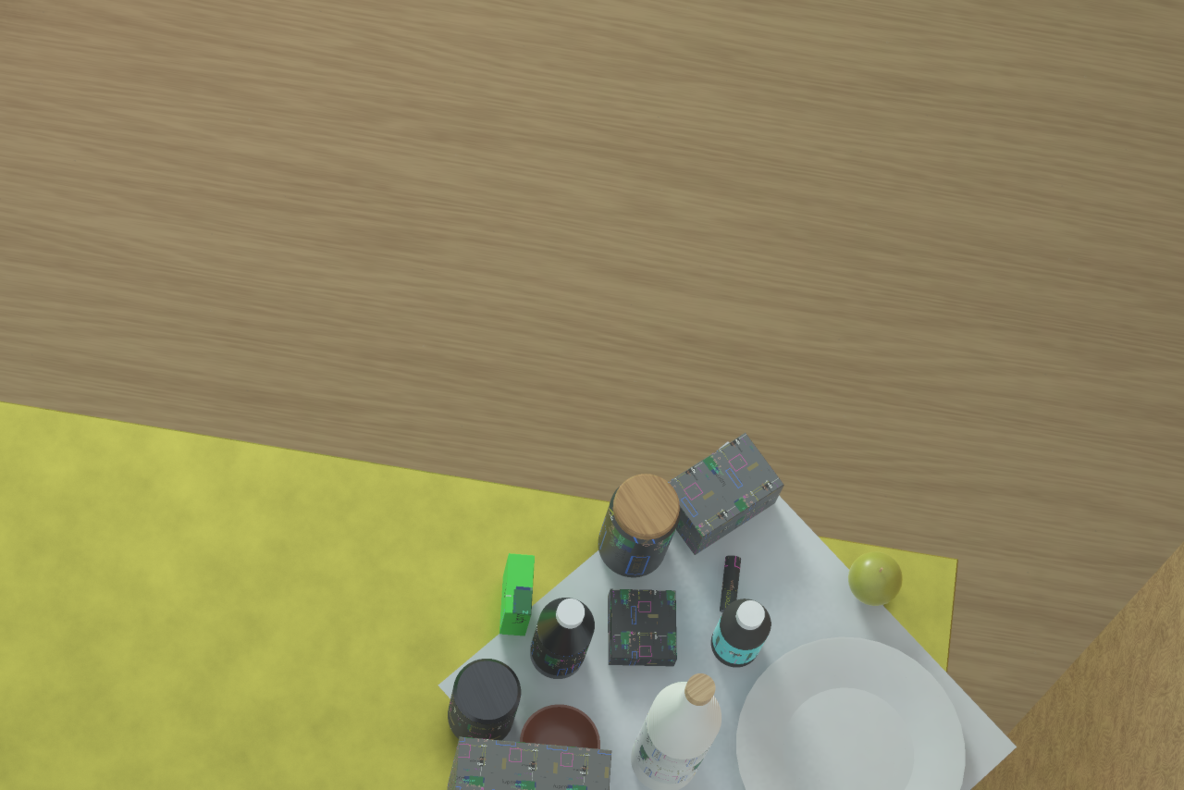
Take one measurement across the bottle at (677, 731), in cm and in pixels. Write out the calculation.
Real size ~ 7.4 cm
Opposite edges: (646, 715), (709, 747)
Size in the image = sqrt((709 - 646)**2 + (747 - 715)**2) = 71 px
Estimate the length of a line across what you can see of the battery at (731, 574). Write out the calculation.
Real size ~ 5.6 cm
Opposite edges: (728, 604), (733, 556)
Size in the image = sqrt((733 - 728)**2 + (604 - 556)**2) = 48 px
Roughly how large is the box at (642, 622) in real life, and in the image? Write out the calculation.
Real size ~ 8.7 cm
Opposite edges: (642, 589), (642, 665)
Size in the image = 665 - 589 = 76 px
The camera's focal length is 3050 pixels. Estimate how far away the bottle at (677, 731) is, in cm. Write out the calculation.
Distance from the camera = focal length * real size / size in the image = 3050 * 7.4 / 71 = 317.9 cm
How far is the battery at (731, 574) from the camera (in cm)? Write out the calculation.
Distance from the camera = focal length * real size / size in the image = 3050 * 5.6 / 48 = 355.8 cm
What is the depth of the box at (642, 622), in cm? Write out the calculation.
Distance from the camera = focal length * real size / size in the image = 3050 * 8.7 / 76 = 349.1 cm
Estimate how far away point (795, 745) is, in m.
3.427
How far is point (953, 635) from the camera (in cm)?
447.7
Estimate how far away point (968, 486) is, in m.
4.564
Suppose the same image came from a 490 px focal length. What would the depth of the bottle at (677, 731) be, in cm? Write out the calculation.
Distance from the camera = focal length * real size / size in the image = 490 * 7.4 / 71 = 51.1 cm
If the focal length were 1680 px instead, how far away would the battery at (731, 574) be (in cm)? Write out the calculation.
Distance from the camera = focal length * real size / size in the image = 1680 * 5.6 / 48 = 196.0 cm
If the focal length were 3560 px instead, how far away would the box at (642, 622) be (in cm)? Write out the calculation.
Distance from the camera = focal length * real size / size in the image = 3560 * 8.7 / 76 = 407.5 cm
